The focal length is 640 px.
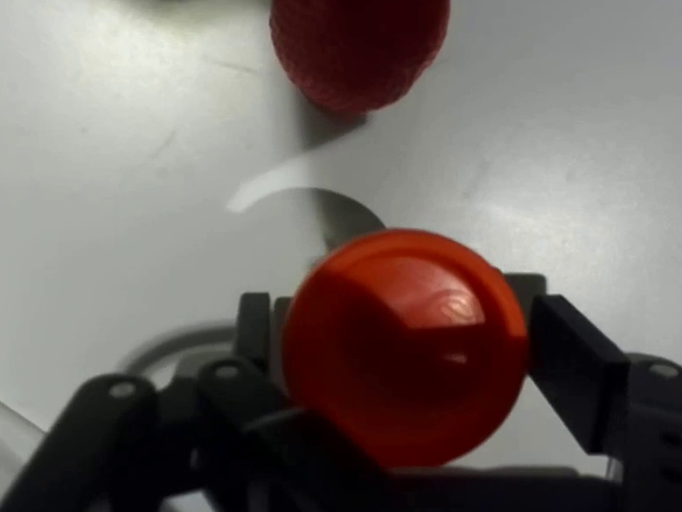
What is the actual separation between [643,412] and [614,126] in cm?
10.4

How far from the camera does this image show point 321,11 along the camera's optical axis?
0.14 meters

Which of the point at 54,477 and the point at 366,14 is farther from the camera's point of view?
the point at 366,14

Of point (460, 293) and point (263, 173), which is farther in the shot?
point (263, 173)

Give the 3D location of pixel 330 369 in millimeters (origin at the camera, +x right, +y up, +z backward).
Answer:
(-2, -24, -139)

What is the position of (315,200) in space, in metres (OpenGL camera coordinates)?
(-0.008, 0.016, -0.185)

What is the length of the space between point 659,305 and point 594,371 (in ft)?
0.23

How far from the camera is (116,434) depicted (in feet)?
0.33

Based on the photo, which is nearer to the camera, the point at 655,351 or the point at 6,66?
the point at 6,66

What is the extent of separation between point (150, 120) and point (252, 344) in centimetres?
8.1

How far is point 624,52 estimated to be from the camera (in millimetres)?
182

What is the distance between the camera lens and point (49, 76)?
0.18 meters

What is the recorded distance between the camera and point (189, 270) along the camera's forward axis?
18.6 cm

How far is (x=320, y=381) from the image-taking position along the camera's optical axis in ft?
0.46

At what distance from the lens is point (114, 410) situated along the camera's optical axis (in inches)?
4.13

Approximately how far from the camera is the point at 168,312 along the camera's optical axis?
0.19 metres

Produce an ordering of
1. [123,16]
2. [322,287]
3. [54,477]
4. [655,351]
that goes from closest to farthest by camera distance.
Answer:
[54,477]
[322,287]
[123,16]
[655,351]

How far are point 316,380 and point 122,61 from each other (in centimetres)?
10.6

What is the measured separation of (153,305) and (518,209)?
11.0 cm

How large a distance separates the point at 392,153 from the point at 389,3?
0.164 ft

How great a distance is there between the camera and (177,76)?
0.18m

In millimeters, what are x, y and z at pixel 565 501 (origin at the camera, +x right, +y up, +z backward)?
(31, -34, -94)

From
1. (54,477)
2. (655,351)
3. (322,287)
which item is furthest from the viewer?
(655,351)
